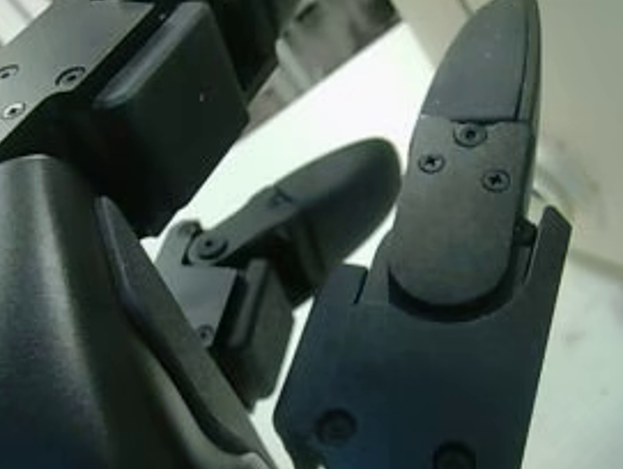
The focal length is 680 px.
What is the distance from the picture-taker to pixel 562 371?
20.3 centimetres

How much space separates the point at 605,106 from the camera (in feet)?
0.520

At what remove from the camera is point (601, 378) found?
7.58 inches

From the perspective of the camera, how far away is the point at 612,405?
183 millimetres

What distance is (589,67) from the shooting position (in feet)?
0.509

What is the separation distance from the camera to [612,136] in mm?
162
